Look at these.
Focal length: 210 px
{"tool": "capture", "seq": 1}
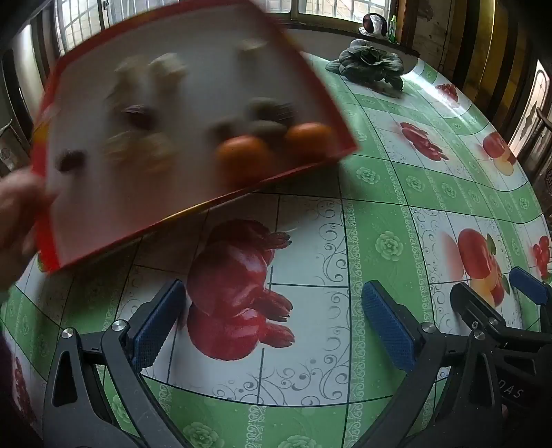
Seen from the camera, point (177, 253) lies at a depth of 0.127 m.
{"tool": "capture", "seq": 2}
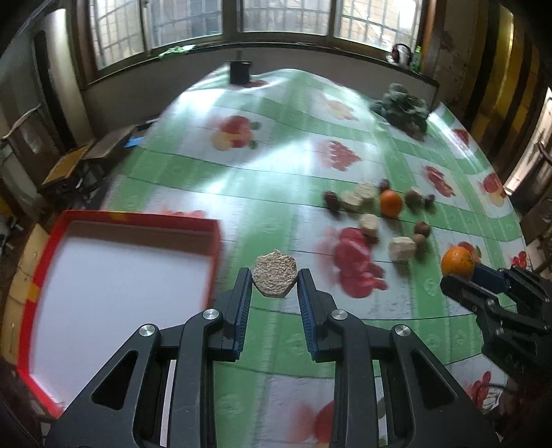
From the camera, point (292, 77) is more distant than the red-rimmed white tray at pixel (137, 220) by 0.245 m.
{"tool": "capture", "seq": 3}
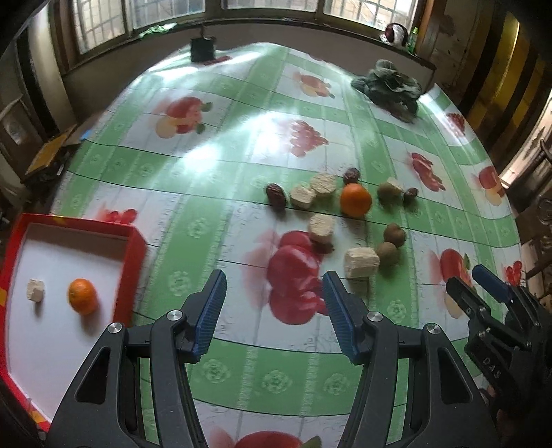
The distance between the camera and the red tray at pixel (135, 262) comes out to 0.158 m.
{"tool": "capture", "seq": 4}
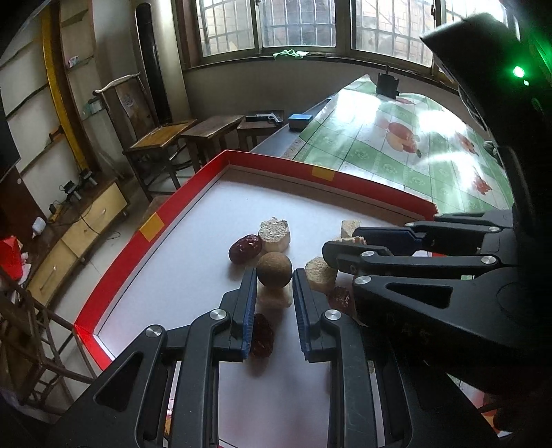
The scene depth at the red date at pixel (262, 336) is 0.117 m.
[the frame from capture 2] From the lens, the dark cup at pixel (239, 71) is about 0.402 m away.
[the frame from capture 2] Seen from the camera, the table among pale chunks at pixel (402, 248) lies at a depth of 0.203 m.
